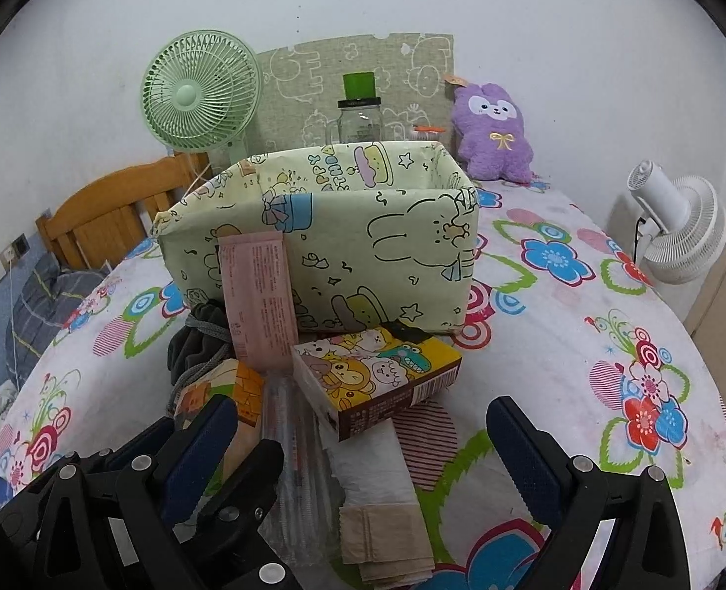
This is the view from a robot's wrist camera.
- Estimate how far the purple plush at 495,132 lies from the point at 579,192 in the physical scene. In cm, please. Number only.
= 33.7
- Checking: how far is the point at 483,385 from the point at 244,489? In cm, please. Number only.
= 13.7
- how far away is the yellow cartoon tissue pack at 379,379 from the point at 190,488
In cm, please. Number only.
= 8.8
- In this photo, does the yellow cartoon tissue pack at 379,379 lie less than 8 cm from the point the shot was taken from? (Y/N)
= N.
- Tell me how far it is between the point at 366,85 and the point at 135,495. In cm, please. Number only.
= 53.2
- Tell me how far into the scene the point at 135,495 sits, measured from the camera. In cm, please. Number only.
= 4.7
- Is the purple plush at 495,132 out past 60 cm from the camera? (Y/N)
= N.
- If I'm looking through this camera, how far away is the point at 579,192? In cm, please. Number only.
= 57.3
